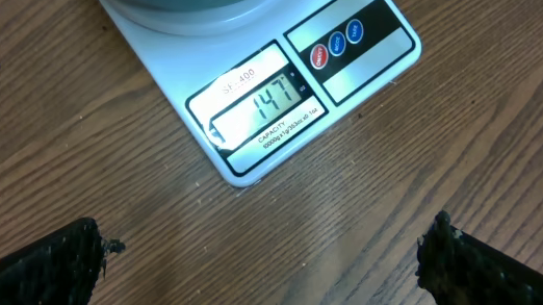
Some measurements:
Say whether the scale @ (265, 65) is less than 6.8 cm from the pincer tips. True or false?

False.

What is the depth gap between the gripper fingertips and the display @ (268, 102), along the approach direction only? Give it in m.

About 0.116 m along the axis.

